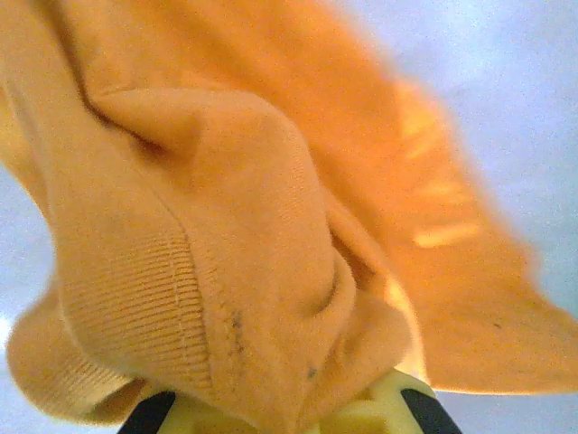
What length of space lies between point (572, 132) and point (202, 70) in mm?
406

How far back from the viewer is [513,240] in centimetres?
36.4

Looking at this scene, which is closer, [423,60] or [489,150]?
[423,60]

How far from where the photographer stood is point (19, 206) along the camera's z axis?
187mm

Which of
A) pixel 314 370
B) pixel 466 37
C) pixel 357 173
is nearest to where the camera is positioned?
pixel 314 370

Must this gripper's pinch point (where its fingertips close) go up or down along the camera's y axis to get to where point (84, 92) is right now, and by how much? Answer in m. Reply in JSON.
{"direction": "up", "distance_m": 0.098}

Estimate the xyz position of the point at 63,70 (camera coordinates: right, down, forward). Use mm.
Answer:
(-108, -73, 172)

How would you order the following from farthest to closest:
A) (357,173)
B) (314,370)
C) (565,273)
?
1. (565,273)
2. (357,173)
3. (314,370)

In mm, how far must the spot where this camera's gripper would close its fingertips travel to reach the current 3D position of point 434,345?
254

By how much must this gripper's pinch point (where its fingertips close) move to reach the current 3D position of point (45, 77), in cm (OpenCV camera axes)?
(-11.0, -10.0, 6.9)

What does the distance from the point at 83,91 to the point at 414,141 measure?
0.799 feet

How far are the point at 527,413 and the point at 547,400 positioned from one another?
39mm

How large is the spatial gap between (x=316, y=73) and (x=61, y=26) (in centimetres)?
15.7

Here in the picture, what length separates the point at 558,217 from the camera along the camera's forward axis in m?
0.399

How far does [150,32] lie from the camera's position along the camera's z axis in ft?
0.675

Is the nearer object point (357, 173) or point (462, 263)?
point (357, 173)

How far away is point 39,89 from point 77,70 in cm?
3.1

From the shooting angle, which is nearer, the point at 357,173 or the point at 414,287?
the point at 357,173

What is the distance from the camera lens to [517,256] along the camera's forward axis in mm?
360

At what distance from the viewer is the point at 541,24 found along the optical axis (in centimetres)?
34.4

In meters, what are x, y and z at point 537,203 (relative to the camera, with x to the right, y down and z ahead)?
(0.275, -0.016, 0.380)

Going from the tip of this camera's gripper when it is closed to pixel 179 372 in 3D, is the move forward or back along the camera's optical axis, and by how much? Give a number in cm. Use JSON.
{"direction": "back", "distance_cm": 2.7}

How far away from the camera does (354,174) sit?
273 millimetres

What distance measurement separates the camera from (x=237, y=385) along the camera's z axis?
64mm

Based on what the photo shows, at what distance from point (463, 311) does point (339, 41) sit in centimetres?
25.8

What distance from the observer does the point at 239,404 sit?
0.059 metres

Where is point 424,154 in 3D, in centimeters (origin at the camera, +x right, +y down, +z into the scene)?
(12.1, -5.5, 30.4)
